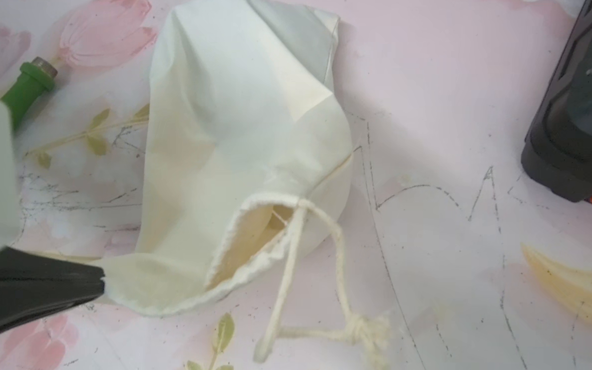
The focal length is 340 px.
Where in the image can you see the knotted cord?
(359,333)

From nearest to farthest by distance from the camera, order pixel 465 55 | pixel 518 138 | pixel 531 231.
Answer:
pixel 531 231, pixel 518 138, pixel 465 55

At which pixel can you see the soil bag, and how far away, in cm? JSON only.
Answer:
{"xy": [242, 102], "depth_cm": 26.0}

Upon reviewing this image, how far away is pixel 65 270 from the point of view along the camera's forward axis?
0.491ft

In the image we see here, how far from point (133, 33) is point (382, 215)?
327 millimetres

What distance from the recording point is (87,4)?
430 mm

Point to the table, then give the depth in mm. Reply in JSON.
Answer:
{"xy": [470, 294], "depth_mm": 229}

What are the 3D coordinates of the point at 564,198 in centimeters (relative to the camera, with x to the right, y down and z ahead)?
(20.3, 0.9, 23.7)

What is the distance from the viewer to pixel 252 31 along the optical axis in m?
0.257

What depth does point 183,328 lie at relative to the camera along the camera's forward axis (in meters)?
0.251

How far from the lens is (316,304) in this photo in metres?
0.243

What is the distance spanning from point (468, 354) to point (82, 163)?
1.177 ft

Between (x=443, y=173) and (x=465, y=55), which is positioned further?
(x=465, y=55)

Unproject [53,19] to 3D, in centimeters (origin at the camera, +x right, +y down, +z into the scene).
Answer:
(-27.3, -17.1, 42.6)

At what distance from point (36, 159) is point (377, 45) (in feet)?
1.121

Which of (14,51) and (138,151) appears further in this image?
(14,51)

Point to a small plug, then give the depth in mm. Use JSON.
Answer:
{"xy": [28, 85], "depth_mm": 357}

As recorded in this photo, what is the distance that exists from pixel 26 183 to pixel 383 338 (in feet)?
1.113

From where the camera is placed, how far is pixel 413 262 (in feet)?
0.806

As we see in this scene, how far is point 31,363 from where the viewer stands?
0.840 ft

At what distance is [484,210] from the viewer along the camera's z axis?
0.255 meters
